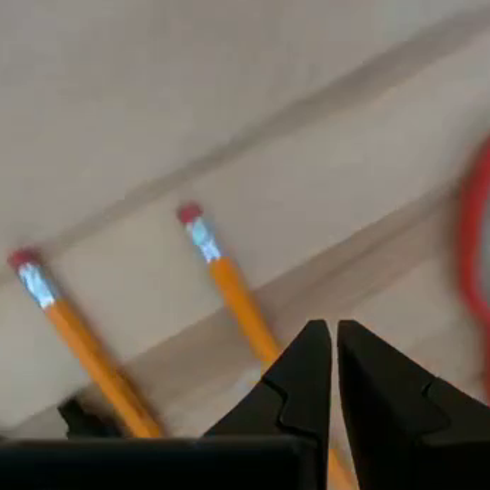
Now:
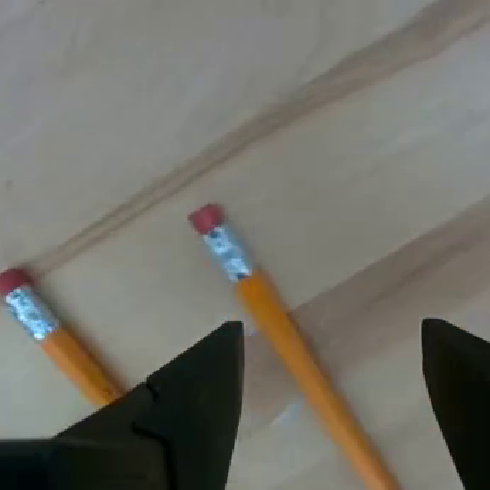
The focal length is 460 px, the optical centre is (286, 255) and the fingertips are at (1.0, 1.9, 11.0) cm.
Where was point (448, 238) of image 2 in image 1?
[376, 236]
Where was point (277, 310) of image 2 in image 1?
[242, 289]
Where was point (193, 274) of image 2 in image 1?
[172, 259]
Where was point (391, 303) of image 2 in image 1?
[331, 286]
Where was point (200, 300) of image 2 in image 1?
[179, 281]
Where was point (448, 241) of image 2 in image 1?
[376, 238]
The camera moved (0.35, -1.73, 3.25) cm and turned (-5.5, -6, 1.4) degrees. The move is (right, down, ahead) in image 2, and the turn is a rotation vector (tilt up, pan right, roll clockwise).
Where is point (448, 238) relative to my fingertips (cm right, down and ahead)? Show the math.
In image 1: (376, 236)
Lens distortion: small
With the camera's turn undone = (376, 236) rotated by (5.5, 6, -1.4) degrees = (427, 187)
Shift in y = 187 - 238 = -51 px
Pixels from centre = 187 - 255 = -68 px
Depth = (focal length * move down - pixels from centre * move ahead) / shift = (460 * (-1.73) - (-68) * 3.25) / (-51) = (-795.8 - (-221)) / (-51) = -574.8 / (-51) = 11.3 cm
Right of the camera = (x - centre x) * depth / focal length = (448 - 286) * 11.3 / 460 = 4.0 cm
Down from the camera = (y - centre y) * depth / focal length = (238 - 255) * 11.3 / 460 = -0.4 cm
From the fingertips = (right, down, depth) - fingertips = (4.0, -0.4, 11.3) - (1.0, 1.9, 11.0) = (3.0, -2.3, 0.3) cm
Would closing now pinch that exact spot? no
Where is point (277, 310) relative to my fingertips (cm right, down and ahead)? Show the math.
In image 1: (242, 289)
Lens distortion: small
With the camera's turn undone = (242, 289) rotated by (5.5, 6, -1.4) degrees = (291, 245)
Shift in y = 245 - 310 = -65 px
Pixels from centre = 245 - 255 = -10 px
Depth = (focal length * move down - pixels from centre * move ahead) / shift = (460 * (-1.73) - (-10) * 3.25) / (-65) = (-795.8 - (-32.5)) / (-65) = -763.3 / (-65) = 11.7 cm
Right of the camera = (x - centre x) * depth / focal length = (277 - 286) * 11.7 / 460 = -0.2 cm
Down from the camera = (y - centre y) * depth / focal length = (310 - 255) * 11.7 / 460 = 1.4 cm
From the fingertips = (right, down, depth) - fingertips = (-0.2, 1.4, 11.7) - (1.0, 1.9, 11.0) = (-1.2, -0.5, 0.7) cm
Would closing now pinch that exact spot? maybe
